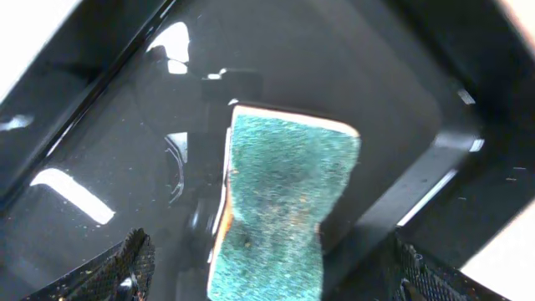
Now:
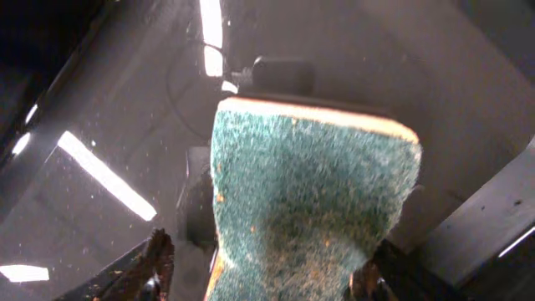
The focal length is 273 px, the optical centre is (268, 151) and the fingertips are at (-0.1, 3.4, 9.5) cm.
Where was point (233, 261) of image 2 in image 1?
[241, 215]
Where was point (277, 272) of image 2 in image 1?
[271, 220]
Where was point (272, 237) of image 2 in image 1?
[269, 196]
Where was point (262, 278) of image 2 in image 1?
[262, 225]
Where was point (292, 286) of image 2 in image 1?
[281, 229]
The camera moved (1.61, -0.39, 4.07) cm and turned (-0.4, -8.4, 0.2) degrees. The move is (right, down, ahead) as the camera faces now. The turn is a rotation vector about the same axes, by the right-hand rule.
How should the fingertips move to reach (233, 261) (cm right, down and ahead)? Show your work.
In image 1: (241, 215)
Lens distortion: small
Corrected for the turn = (241, 215) rotated by (0.4, 8.4, -0.2) degrees = (281, 213)
Shift in x = 281 − 233 = 48 px
Pixels from centre = 281 − 268 = 13 px
Depth = (focal length × move right − pixels from centre × move ahead) ÷ shift = (273 × 1.61 − 13 × 4.07) ÷ 48 = (439.53 − 52.91) ÷ 48 = 386.62 ÷ 48 = 8.1 cm
Right of the camera = (x − centre x) × depth ÷ focal length = (233 − 268) × 8.1 ÷ 273 = -1.0 cm
Down from the camera = (y − centre y) × depth ÷ focal length = (261 − 151) × 8.1 ÷ 273 = 3.3 cm
From the fingertips = (right, down, depth) − fingertips = (-1.0, 3.3, 8.1) − (-0.1, 3.4, 9.5) = (-0.9, -0.1, -1.4) cm
Between the fingers? yes
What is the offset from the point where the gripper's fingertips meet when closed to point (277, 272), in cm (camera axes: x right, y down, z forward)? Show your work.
In image 1: (271, 220)
Lens distortion: small
Corrected for the turn = (271, 220) rotated by (0.4, 8.4, -0.2) degrees = (312, 219)
Shift in y = 219 − 272 = -53 px
Pixels from centre = 219 − 151 = 68 px
Depth = (focal length × move down − pixels from centre × move ahead) ÷ shift = (273 × (-0.39) − 68 × 4.07) ÷ (-53) = (-106.47 − 276.76) ÷ (-53) = -383.23 ÷ (-53) = 7.2 cm
Right of the camera = (x − centre x) × depth ÷ focal length = (277 − 268) × 7.2 ÷ 273 = 0.2 cm
Down from the camera = (y − centre y) × depth ÷ focal length = (272 − 151) × 7.2 ÷ 273 = 3.2 cm
From the fingertips = (right, down, depth) − fingertips = (0.2, 3.2, 7.2) − (-0.1, 3.4, 9.5) = (0.3, -0.2, -2.3) cm
Between the fingers? maybe
